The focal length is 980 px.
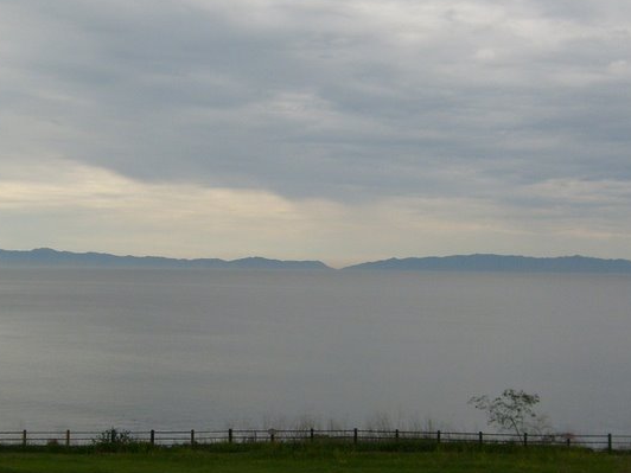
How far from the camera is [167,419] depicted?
207 feet

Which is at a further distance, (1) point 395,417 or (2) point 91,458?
(1) point 395,417

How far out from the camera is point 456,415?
2696 inches

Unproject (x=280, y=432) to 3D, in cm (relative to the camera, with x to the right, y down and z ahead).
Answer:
(-151, 847, 4196)

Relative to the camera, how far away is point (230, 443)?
37926mm

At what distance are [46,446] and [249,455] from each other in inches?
320

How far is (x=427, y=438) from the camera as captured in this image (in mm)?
40379

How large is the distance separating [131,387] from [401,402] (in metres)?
21.5

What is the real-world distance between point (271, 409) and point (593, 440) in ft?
75.2

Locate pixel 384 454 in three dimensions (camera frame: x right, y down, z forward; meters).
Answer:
(2.50, 7.94, 35.46)

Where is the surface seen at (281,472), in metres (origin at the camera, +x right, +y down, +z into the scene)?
(-1.05, 7.35, 30.14)

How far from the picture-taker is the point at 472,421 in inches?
2609

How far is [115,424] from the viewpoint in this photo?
59785 mm

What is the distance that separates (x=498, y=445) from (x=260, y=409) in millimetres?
30817

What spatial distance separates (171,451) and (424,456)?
951cm

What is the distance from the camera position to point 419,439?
39572 millimetres

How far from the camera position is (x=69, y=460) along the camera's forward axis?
107 ft

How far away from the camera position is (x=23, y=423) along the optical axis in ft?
196

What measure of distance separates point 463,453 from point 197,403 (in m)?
35.9
